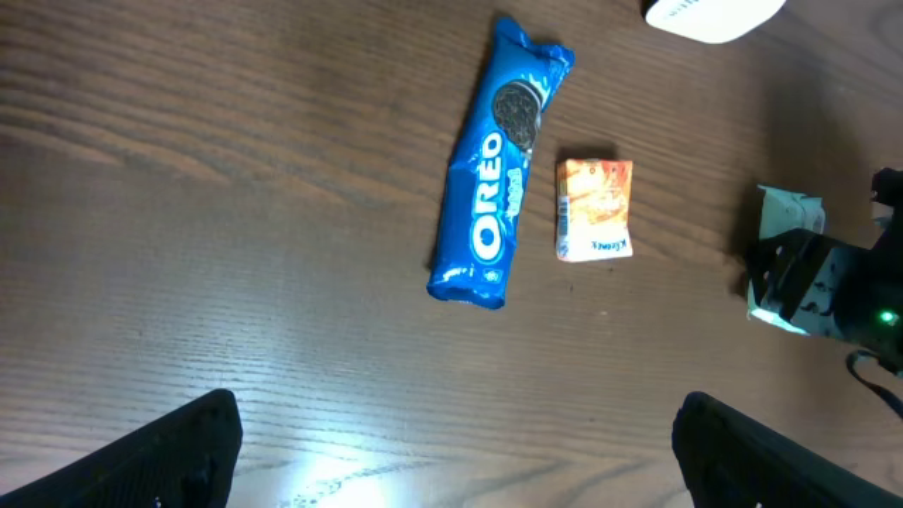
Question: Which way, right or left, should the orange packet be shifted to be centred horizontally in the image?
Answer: left

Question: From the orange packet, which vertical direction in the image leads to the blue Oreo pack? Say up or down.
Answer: up

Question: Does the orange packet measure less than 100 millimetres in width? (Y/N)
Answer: Y

